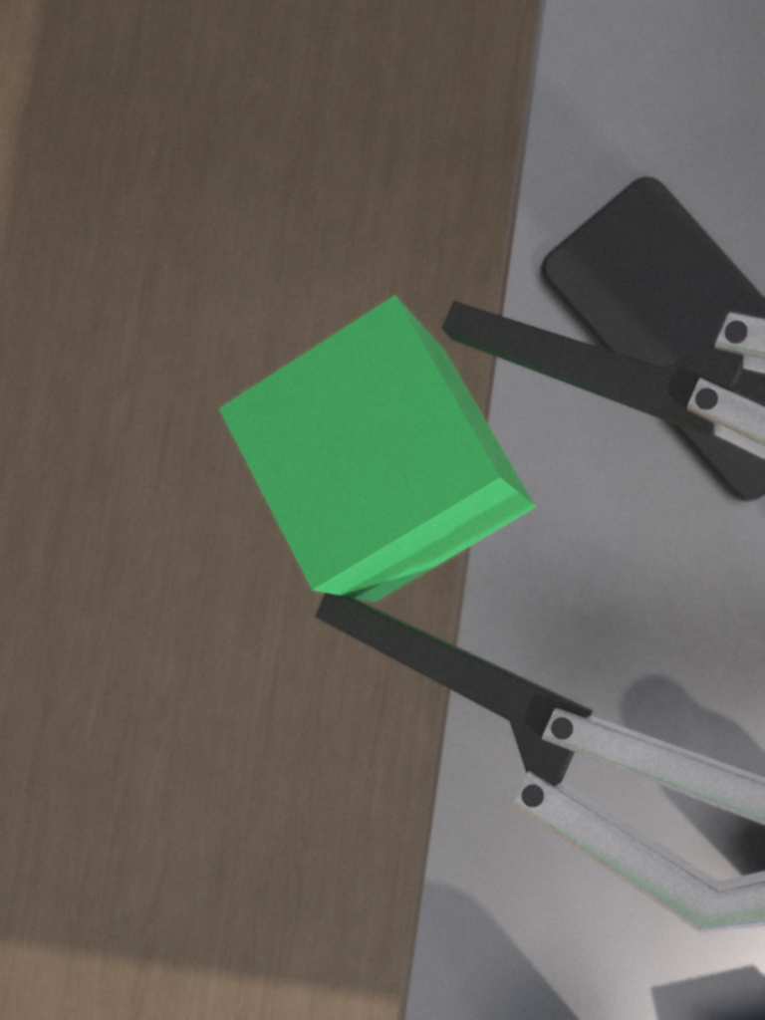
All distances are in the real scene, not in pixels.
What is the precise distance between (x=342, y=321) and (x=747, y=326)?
95.4 cm

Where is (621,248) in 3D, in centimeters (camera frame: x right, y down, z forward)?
(10.8, -11.9, 54.1)

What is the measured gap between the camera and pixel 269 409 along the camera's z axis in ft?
0.833

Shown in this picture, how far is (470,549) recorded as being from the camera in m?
0.539

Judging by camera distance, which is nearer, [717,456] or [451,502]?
[451,502]

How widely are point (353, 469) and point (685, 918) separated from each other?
11.0cm

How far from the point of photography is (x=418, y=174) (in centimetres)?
119.0

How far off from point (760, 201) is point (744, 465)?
0.409 feet

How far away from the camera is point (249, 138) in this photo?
1192 mm

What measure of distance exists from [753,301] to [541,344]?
1.043 feet

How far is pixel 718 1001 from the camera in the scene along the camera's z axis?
52.5 cm

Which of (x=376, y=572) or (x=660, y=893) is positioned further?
(x=376, y=572)

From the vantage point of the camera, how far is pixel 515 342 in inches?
10.18

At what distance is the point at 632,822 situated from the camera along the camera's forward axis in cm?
53.0

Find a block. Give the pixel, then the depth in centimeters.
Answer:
(375, 456), 24.6 centimeters

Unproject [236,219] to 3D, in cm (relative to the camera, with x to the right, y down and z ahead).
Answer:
(-14.5, -28.9, 118.6)

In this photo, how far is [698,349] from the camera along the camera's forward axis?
0.538 m

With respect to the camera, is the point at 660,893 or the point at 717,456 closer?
the point at 660,893
